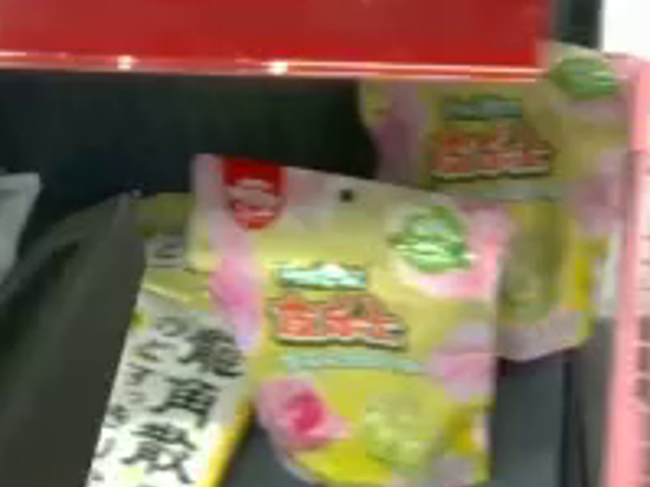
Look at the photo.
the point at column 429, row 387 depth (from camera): 55.9cm.
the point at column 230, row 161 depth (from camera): 56.5cm.
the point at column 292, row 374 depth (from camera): 59.0cm.
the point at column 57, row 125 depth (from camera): 78.3cm.
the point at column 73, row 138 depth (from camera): 79.0cm.
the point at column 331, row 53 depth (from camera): 29.8cm.
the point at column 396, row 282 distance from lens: 53.2cm.
